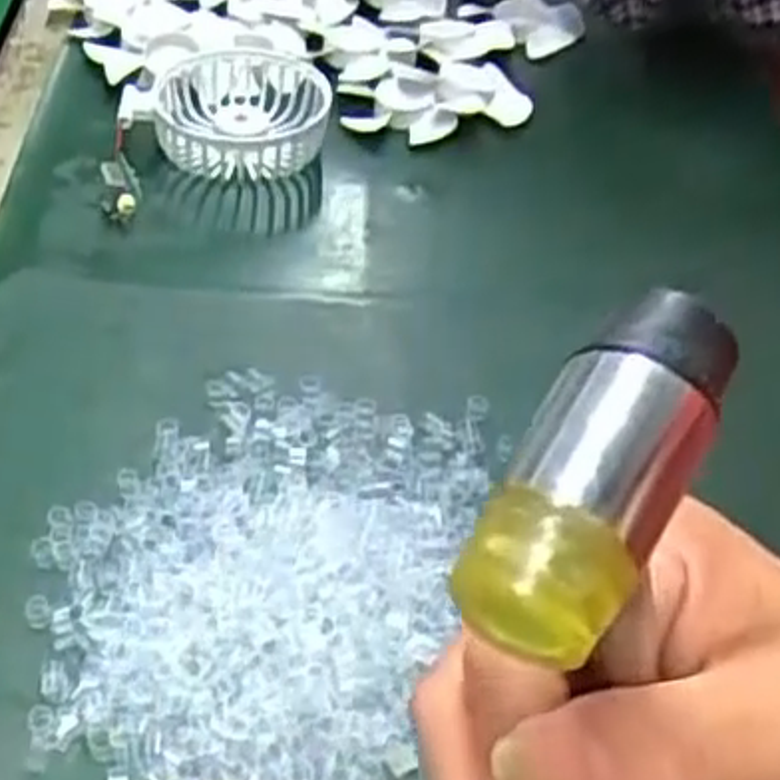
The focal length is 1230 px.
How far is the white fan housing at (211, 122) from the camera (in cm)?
63.3
